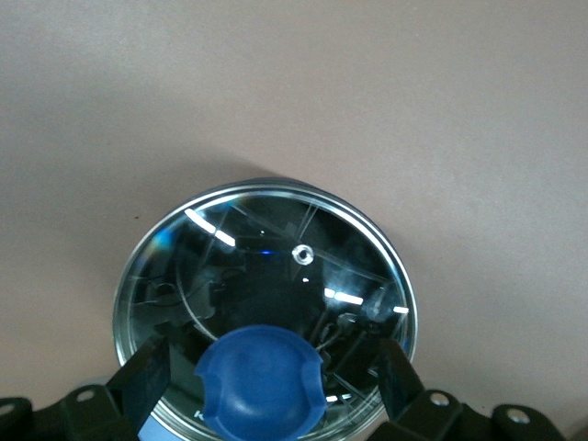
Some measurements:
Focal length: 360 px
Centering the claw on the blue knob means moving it 0.5 centimeters left and 0.7 centimeters down.
